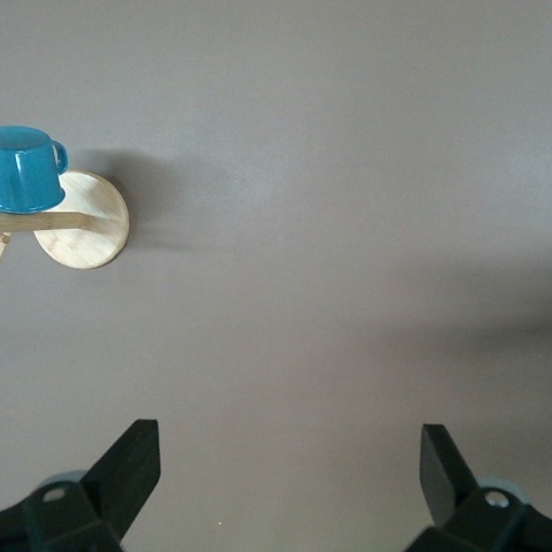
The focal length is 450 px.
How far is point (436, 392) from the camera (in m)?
0.624
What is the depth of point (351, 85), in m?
0.569
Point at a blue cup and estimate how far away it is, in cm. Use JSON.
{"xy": [22, 161], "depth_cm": 43.9}
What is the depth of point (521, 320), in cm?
60.5
